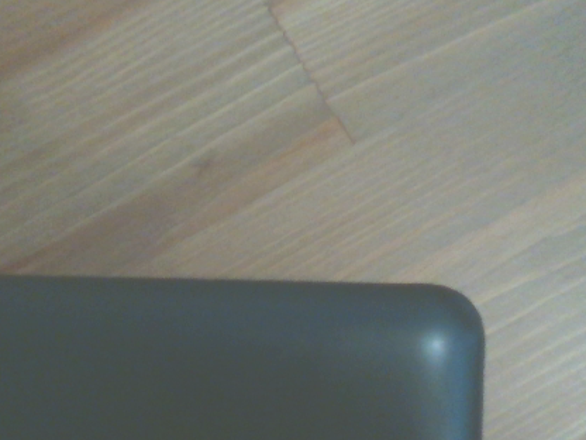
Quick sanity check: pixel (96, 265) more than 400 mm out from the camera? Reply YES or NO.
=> NO
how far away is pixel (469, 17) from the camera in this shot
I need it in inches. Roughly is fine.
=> 10 in
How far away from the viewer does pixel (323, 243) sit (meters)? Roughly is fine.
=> 0.22 m
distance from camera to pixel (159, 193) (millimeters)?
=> 217 mm
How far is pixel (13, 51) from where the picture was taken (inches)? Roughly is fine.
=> 9 in
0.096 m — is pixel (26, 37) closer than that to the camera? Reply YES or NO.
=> NO
